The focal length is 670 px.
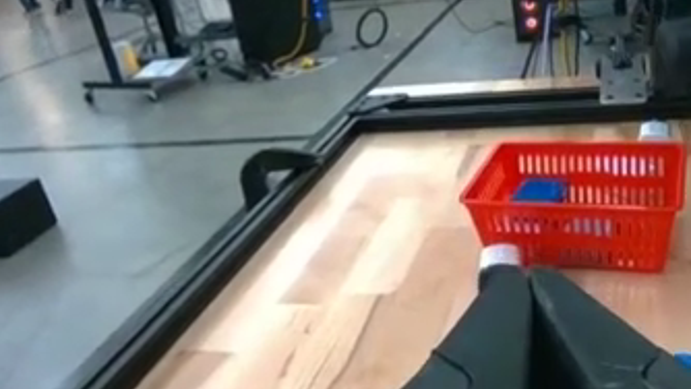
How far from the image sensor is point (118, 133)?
3.801 m

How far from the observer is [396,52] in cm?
422.1

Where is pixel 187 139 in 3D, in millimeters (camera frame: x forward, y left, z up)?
(3541, 770, 279)

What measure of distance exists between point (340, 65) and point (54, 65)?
2.475m

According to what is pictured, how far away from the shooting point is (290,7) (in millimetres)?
4268

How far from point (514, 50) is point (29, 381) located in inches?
109.94

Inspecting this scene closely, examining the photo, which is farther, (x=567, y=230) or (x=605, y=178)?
(x=605, y=178)

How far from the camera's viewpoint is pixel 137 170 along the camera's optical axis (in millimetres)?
3272

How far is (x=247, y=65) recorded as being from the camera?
4350mm

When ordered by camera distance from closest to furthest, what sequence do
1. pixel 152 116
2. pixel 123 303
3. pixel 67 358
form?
pixel 67 358 < pixel 123 303 < pixel 152 116

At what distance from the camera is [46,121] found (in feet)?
13.894

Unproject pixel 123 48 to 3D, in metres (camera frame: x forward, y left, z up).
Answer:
(4.565, 1.392, 0.939)

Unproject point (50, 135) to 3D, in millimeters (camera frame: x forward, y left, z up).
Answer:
(3964, 1574, 327)

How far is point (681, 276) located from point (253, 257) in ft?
1.093

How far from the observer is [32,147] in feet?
12.551

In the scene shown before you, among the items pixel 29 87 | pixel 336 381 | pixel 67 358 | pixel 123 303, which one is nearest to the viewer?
pixel 336 381

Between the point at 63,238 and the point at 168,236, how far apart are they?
44.9 cm

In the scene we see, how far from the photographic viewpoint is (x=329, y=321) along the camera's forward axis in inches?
18.44

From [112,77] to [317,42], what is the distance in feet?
4.177

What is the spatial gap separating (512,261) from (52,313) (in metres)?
2.119

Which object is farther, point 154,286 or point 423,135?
point 154,286

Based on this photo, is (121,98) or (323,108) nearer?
(323,108)

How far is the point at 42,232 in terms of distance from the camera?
2.841 m
